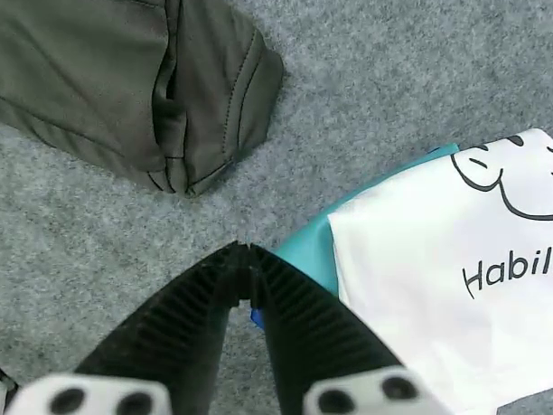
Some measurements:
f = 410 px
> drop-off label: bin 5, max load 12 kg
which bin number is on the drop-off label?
The label says bin 5.
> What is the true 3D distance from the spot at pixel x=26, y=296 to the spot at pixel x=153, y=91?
15.2 cm
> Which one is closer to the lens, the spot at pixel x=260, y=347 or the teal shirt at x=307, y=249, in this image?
the teal shirt at x=307, y=249
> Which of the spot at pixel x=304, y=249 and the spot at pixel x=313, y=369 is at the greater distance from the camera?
the spot at pixel x=304, y=249
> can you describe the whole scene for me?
A black gripper with white mounts reaches in from the bottom of the view over a grey, carpet-like surface. A dark olive-grey folded fabric item lies at the upper left, and a white cloth with a line drawing and black lettering lies on the right over something teal. A small bit of blue shows near the gripper's tip.
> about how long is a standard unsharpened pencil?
A standard new pencil is about 19 cm long, or roughly 7.5 inches.
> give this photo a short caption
gripper above fabric on grey carpet
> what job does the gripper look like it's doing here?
picking up or sorting clothes
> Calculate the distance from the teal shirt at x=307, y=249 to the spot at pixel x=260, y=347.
9.6 cm
